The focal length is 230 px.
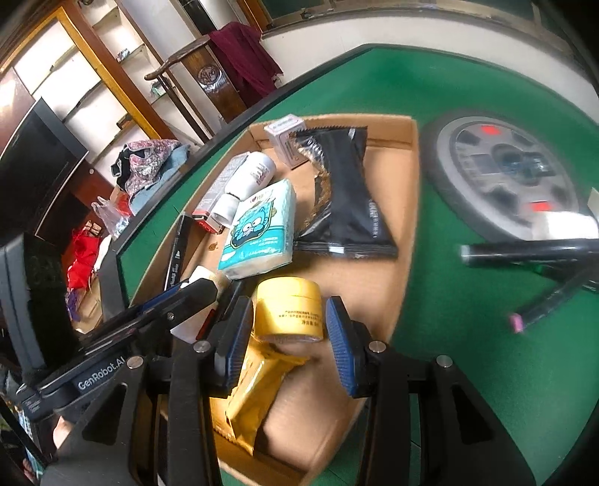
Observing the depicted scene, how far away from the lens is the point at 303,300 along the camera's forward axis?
11.6cm

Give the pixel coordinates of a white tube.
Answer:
(564, 225)

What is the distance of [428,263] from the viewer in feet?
0.455

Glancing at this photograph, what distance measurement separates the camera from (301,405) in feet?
0.390

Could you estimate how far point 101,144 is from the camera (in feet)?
3.872

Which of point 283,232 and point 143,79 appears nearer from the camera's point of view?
point 283,232

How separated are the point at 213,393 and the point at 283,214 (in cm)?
11.6

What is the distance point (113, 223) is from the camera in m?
1.205

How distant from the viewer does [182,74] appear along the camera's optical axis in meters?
1.144

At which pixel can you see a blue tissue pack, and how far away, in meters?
(260, 228), 0.152 meters

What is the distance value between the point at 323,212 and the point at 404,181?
0.087 metres

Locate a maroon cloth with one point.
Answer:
[240, 64]

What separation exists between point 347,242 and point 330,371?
8.2 centimetres

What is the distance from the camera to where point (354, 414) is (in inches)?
3.28

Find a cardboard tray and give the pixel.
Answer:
[404,209]

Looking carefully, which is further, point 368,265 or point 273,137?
point 273,137

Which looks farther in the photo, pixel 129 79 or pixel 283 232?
pixel 129 79

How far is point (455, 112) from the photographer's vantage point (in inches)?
7.86

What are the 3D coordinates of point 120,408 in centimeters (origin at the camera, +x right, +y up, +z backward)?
(-5.3, -5.1, -4.5)

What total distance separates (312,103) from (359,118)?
0.175m

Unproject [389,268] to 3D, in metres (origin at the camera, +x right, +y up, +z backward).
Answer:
(0.067, -0.015, -0.144)

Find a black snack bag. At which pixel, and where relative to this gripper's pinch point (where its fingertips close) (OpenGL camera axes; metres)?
[348,194], offset (0.039, 0.071, -0.019)

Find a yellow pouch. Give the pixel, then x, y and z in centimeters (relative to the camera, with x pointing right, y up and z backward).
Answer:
(258, 385), at (-1.6, -7.7, -11.0)
